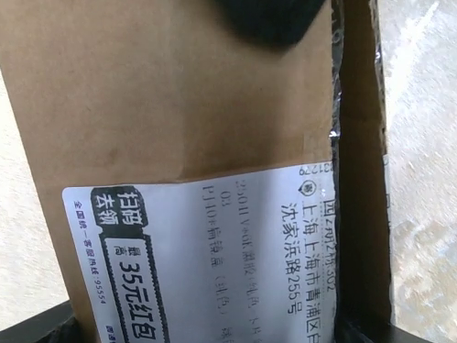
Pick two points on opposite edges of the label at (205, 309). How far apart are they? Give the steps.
Actual span ~ 5.8 cm
Edges: (96, 320), (335, 297)
Span in pixels = sqrt((335 - 96)**2 + (320 - 297)**2) = 240 px
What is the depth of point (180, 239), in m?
0.073
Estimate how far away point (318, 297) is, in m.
0.083
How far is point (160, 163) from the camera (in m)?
0.069
